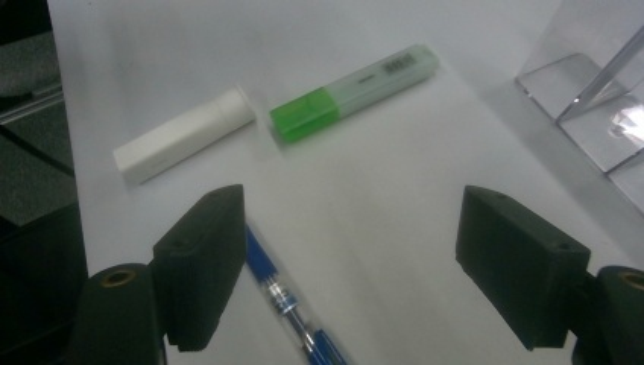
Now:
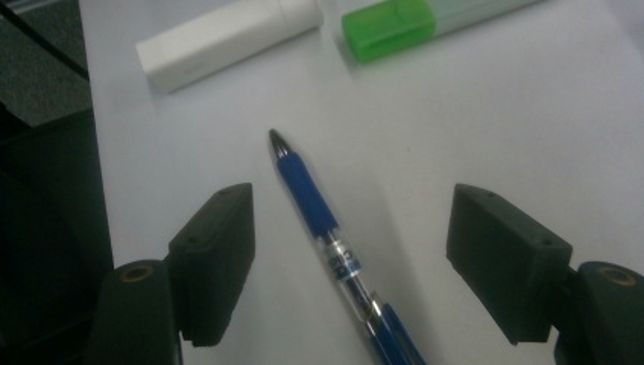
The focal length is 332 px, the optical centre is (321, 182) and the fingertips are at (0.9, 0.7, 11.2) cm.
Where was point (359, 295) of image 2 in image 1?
[297, 325]
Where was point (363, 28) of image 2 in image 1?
[285, 118]
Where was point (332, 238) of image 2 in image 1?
[272, 281]
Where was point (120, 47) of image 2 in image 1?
[101, 153]
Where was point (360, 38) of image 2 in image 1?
[283, 127]
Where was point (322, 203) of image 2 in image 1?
[264, 255]
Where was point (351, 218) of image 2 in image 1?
[289, 263]
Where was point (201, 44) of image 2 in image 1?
[163, 145]
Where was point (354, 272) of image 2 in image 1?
[290, 306]
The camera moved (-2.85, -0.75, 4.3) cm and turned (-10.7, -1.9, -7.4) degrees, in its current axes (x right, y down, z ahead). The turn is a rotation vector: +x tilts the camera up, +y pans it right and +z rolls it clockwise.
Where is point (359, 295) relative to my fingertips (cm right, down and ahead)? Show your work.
Same point in image 1: (297, 325)
Lens distortion: small
With the camera's turn undone = (297, 325) rotated by (10.7, 1.9, 7.4) degrees = (296, 253)
Shift in x = 296 - 359 = -63 px
Pixels from centre = 296 - 321 = -25 px
Depth = (focal length * move right - pixels from centre * move ahead) / shift = (332 * (-2.85) - (-25) * 4.3) / (-63) = (-946.2 - (-107.5)) / (-63) = -838.7 / (-63) = 13.3 cm
Right of the camera = (x - centre x) * depth / focal length = (359 - 321) * 13.3 / 332 = 1.5 cm
Down from the camera = (y - centre y) * depth / focal length = (295 - 182) * 13.3 / 332 = 4.5 cm
From the fingertips = (right, down, depth) - fingertips = (1.5, 4.5, 13.3) - (0.9, 0.7, 11.2) = (0.6, 3.8, 2.1) cm
Between the fingers? no
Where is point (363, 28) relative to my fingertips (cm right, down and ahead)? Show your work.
Same point in image 1: (285, 118)
Lens distortion: small
With the camera's turn undone = (285, 118) rotated by (10.7, 1.9, 7.4) degrees = (308, 47)
Shift in x = 308 - 363 = -55 px
Pixels from centre = 308 - 321 = -13 px
Depth = (focal length * move right - pixels from centre * move ahead) / shift = (332 * (-2.85) - (-13) * 4.3) / (-55) = (-946.2 - (-55.9)) / (-55) = -890.3 / (-55) = 16.2 cm
Right of the camera = (x - centre x) * depth / focal length = (363 - 321) * 16.2 / 332 = 2.0 cm
Down from the camera = (y - centre y) * depth / focal length = (28 - 182) * 16.2 / 332 = -7.5 cm
From the fingertips = (right, down, depth) - fingertips = (2.0, -7.5, 16.2) - (0.9, 0.7, 11.2) = (1.1, -8.2, 5.0) cm
Between the fingers? no
